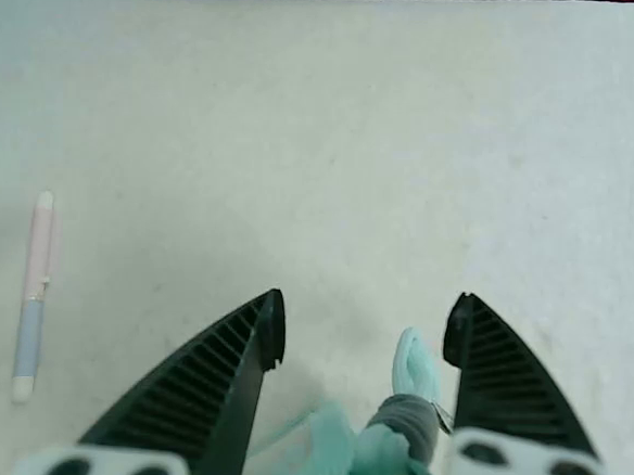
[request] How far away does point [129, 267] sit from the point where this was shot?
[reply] approx. 11.8 inches
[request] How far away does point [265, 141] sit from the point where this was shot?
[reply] approx. 12.3 inches
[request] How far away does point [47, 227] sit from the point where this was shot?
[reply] approx. 12.1 inches
